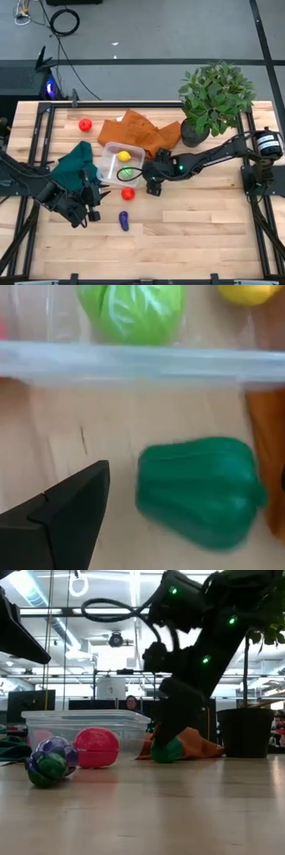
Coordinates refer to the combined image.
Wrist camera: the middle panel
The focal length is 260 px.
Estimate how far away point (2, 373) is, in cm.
6.8
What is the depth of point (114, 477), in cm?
13.1
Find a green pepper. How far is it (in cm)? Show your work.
Location: (201, 492)
Edges: (136, 493), (265, 493)
Size in the image = 265 - 136 = 129 px
True size ≈ 5.4 cm
Distance from the camera = focal length * true size / size in the image = 260 * 5.4 / 129 = 10.9 cm
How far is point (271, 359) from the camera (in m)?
0.081
